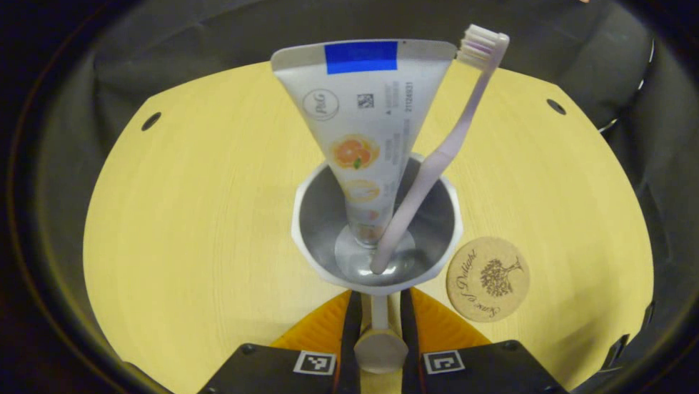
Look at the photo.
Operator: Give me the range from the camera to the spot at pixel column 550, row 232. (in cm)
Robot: 19.6 centimetres
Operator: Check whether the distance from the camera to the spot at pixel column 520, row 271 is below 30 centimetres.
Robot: Yes
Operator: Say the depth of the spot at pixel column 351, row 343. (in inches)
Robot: 3.5 inches
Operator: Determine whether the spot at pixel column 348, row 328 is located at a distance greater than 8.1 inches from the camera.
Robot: No
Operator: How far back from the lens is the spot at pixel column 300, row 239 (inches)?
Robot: 4.0 inches
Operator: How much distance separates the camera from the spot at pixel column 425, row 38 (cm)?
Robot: 34.4 centimetres
